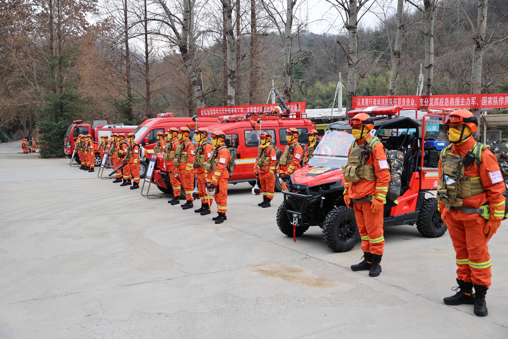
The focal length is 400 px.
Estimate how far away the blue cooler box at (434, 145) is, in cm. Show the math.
Opposite edges: (424, 144), (446, 145)
Real size ≈ 41.5 cm
Apparent size = √((446 - 424)² + (145 - 144)²) = 22 px
Distance from the camera = focal length × real size / apparent size = 400 × 41.5 / 22 = 754.5 cm
